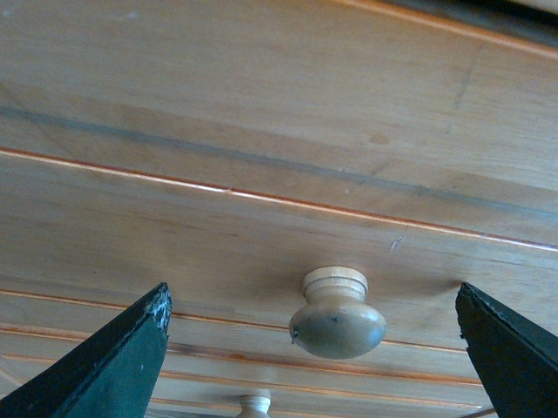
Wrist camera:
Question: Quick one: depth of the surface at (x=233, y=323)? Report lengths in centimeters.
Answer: 12.6 centimeters.

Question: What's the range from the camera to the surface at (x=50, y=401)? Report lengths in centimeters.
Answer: 5.8 centimeters.

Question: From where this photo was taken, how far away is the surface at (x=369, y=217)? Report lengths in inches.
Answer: 3.1 inches.

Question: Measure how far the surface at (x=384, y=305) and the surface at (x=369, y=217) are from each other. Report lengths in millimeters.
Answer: 45 millimeters.

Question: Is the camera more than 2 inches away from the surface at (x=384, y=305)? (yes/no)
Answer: Yes.

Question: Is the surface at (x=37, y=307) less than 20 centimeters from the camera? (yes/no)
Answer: Yes.

